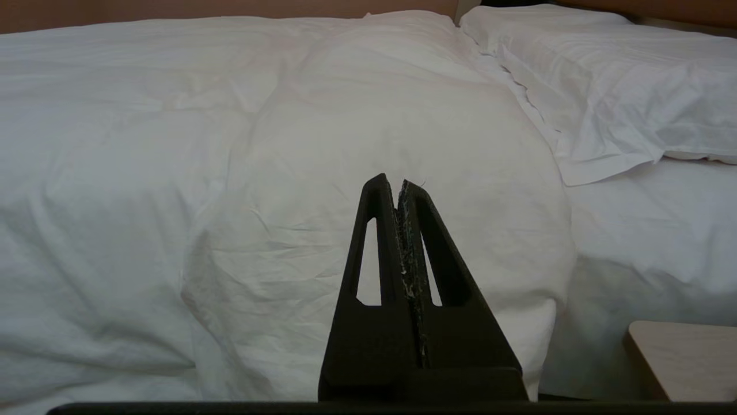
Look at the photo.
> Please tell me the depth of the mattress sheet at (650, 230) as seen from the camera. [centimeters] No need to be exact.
Around 41 centimeters.
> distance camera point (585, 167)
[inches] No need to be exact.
18 inches from the camera.
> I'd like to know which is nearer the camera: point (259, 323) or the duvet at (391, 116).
Point (259, 323) is closer to the camera.
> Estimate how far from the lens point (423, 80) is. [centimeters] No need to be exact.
Somewhere near 50 centimeters.
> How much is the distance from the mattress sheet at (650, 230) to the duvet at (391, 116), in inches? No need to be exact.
roughly 13 inches
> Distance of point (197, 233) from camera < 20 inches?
Yes.
